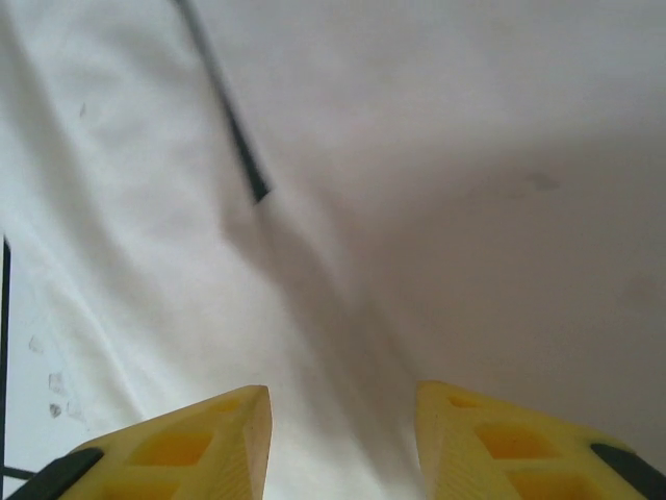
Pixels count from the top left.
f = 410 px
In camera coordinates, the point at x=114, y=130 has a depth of 144 millimeters.
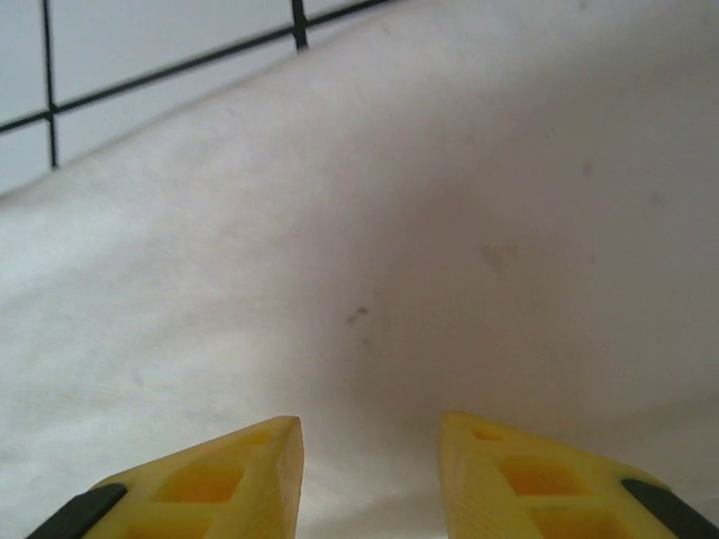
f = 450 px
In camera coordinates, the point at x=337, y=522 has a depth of 117 millimeters.
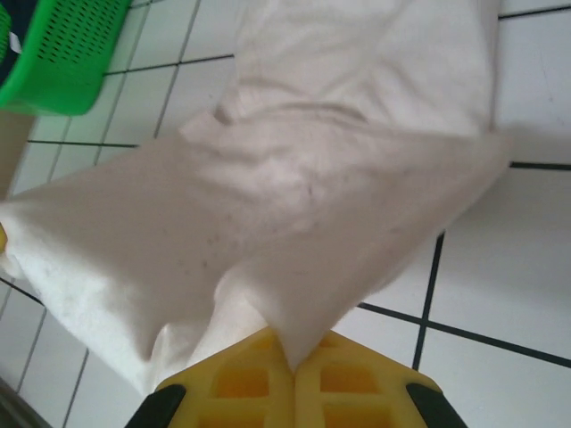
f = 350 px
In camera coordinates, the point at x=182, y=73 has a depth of 383 millimeters.
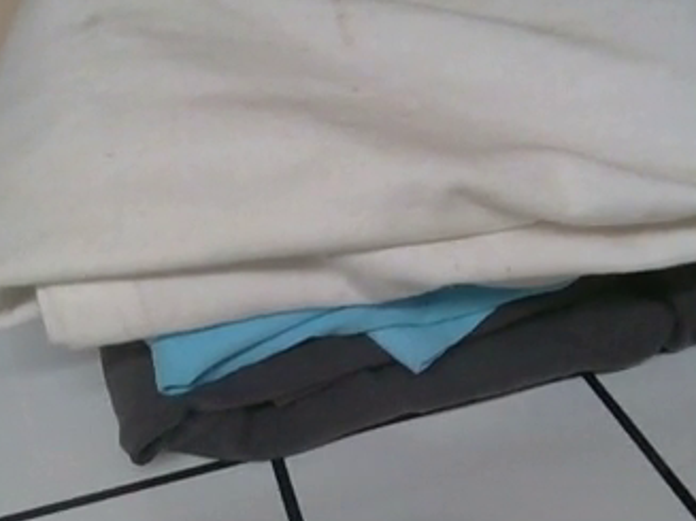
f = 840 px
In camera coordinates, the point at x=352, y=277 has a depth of 220 millimeters.
